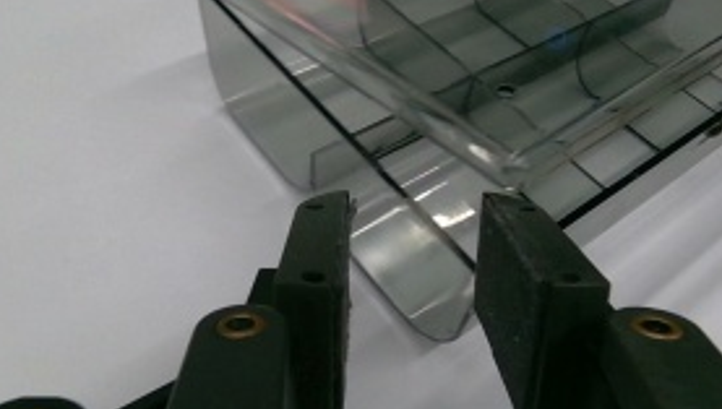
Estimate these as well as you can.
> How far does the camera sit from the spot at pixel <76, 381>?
5.5 inches
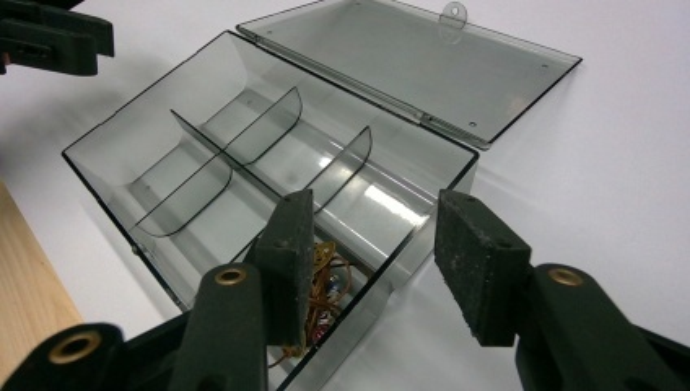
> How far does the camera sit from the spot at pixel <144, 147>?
8.9 inches
